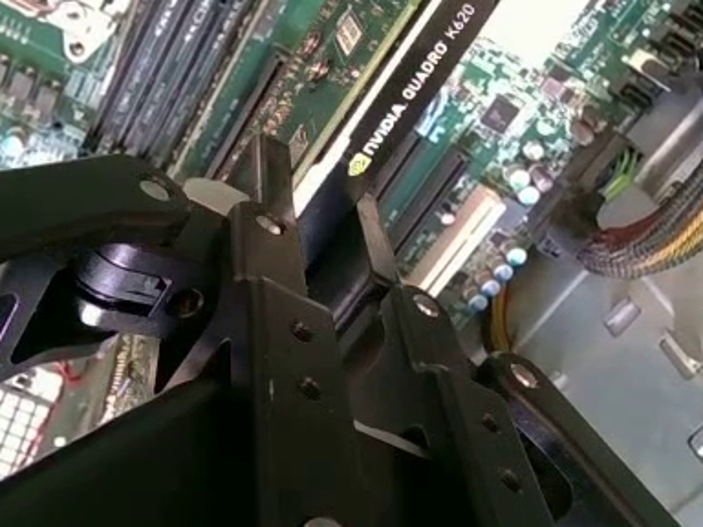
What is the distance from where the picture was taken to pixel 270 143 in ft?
0.470

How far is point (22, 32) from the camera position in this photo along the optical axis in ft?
0.810

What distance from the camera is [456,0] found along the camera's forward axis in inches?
4.98

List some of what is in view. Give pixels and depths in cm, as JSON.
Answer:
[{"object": "gpu", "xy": [423, 64], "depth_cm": 13.0}]

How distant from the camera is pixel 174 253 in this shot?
10.8cm

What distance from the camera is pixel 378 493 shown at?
84mm

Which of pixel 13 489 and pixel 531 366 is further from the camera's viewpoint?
pixel 531 366

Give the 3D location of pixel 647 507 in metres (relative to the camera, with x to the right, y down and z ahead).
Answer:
(0.039, 0.033, 0.104)

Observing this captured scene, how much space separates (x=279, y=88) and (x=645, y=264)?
138 mm

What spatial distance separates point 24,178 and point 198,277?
0.101 feet

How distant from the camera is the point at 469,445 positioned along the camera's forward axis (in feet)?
0.292

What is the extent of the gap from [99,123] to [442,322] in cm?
18.8

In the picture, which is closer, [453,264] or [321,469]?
[321,469]

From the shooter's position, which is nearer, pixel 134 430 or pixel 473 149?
pixel 134 430

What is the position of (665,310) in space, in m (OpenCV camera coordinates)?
(0.105, 0.015, 0.256)

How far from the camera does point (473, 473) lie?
0.277 feet

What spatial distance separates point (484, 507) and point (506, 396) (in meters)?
0.040

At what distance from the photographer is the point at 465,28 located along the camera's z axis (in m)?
0.129
